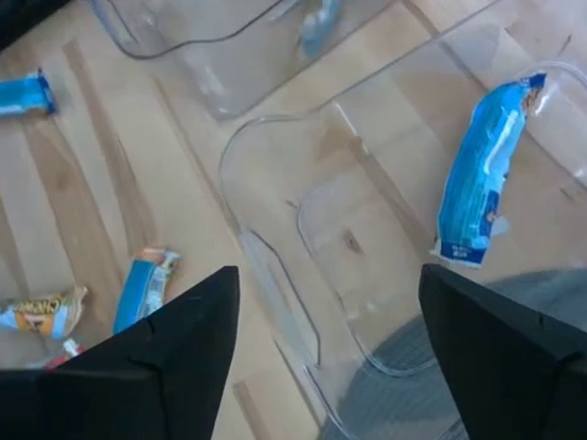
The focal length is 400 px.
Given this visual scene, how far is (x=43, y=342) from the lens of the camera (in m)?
0.337

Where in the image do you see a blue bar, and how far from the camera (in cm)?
(482,165), 24.8 cm

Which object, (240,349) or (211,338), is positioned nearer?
(211,338)

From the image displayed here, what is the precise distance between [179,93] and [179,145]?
49 mm

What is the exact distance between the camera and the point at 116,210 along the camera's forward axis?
0.347 m

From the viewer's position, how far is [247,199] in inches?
12.54

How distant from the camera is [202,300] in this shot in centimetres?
8.3

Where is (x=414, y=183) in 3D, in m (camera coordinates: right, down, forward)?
(0.087, -0.026, 0.289)

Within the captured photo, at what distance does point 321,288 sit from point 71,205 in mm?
237

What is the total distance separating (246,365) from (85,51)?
13.16 inches

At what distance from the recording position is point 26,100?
14.89 inches

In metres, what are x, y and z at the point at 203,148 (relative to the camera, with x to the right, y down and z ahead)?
(-0.075, -0.059, 0.338)

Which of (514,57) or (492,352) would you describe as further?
(514,57)

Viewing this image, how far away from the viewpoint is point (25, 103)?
0.379 m

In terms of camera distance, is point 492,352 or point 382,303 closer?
point 492,352

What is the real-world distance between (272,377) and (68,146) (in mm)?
278

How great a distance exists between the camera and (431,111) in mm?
296

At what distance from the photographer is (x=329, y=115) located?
1.039 ft
